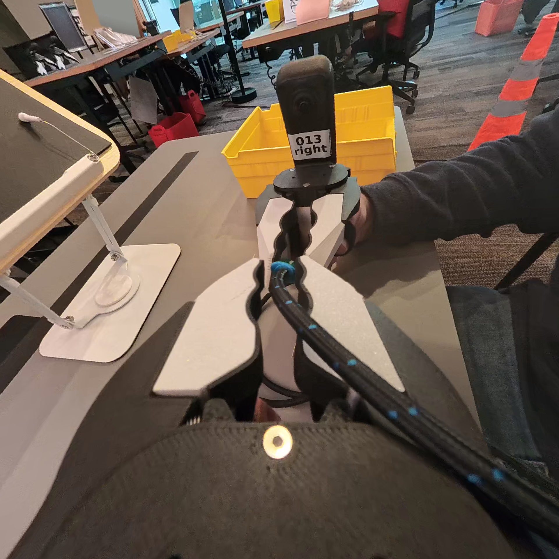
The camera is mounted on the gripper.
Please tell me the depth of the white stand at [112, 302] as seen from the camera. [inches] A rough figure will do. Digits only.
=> 15
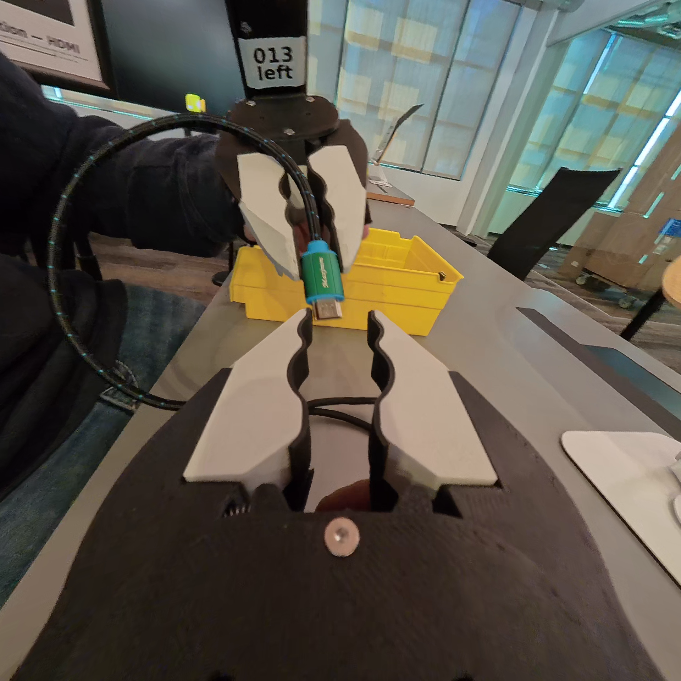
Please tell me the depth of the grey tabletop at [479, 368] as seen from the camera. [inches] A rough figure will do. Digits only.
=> 15
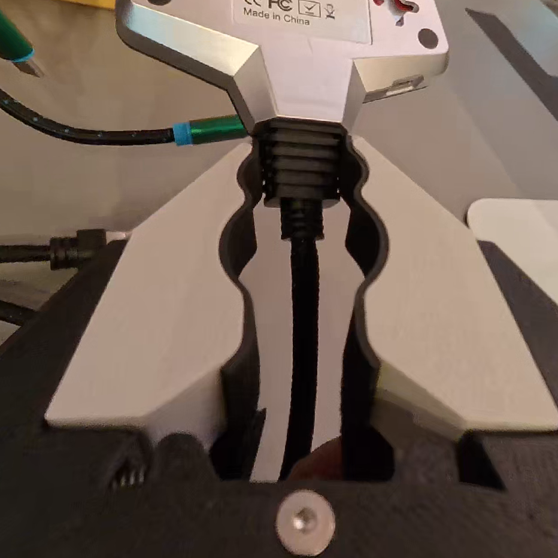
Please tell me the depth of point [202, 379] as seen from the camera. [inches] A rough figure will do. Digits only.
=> 3
